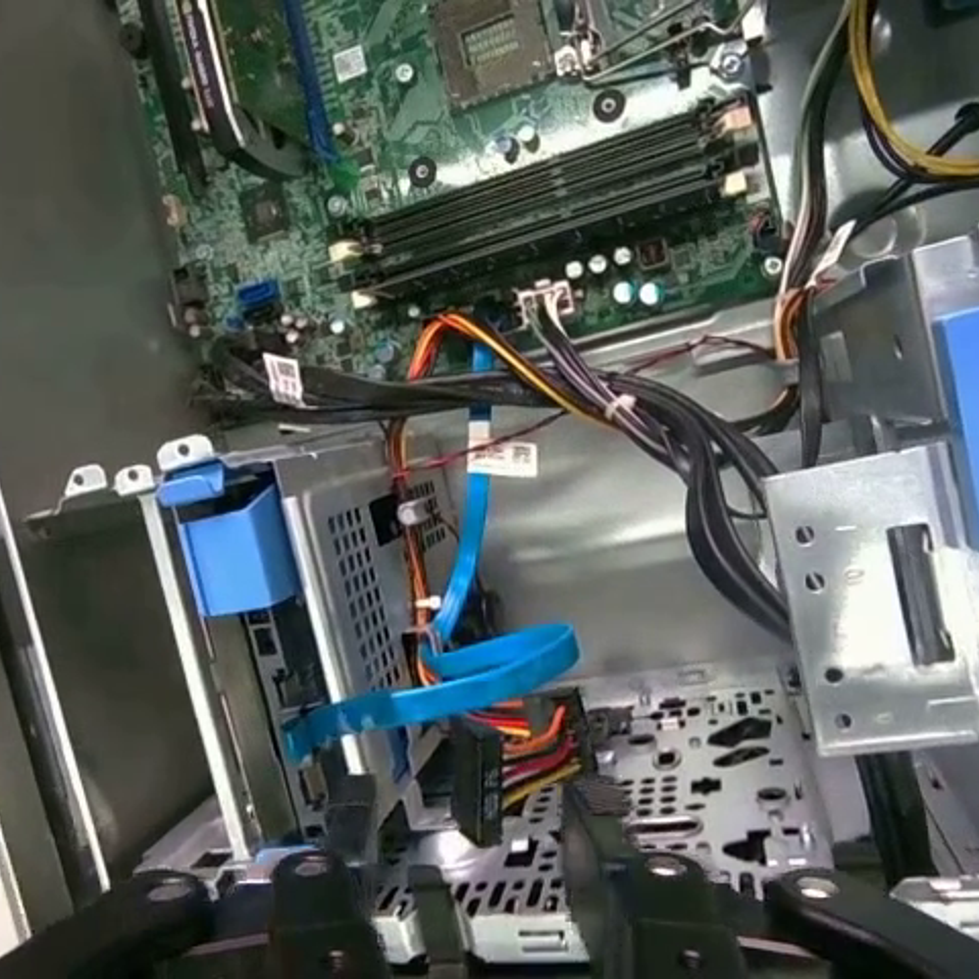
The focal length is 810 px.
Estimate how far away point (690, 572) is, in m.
0.333
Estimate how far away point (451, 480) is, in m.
0.344
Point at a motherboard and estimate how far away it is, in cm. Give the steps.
Pixel: (378, 164)
Edge pixels: (162, 188), (771, 188)
Apparent size = 771 − 162 = 609 px
True size ≈ 25.7 cm
Distance from the camera = focal length × true size ÷ apparent size = 810 × 25.7 ÷ 609 = 34.2 cm
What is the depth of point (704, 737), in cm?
29.0
